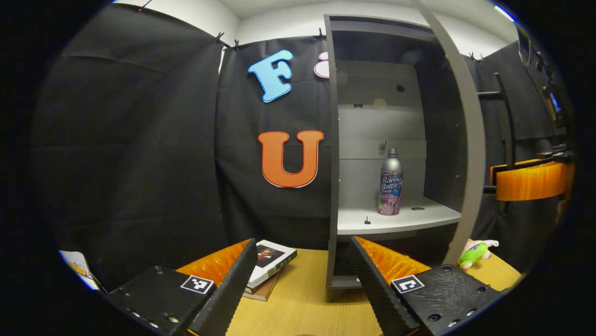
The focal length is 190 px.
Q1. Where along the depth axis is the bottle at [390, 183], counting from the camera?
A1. 43 centimeters

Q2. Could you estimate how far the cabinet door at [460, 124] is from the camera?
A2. 33 centimeters

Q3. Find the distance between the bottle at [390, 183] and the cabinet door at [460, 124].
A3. 28 centimeters

